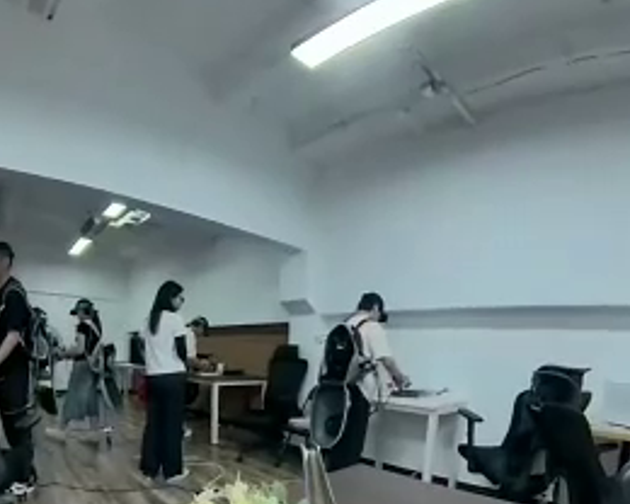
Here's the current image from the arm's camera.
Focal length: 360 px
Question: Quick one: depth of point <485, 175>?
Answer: About 271.2 centimetres.

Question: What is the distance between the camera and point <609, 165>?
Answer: About 214.4 centimetres.

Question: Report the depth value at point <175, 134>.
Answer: About 283.7 centimetres.

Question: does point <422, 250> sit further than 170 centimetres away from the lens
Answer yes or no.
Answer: Yes.

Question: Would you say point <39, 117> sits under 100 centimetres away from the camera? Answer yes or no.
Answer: No.

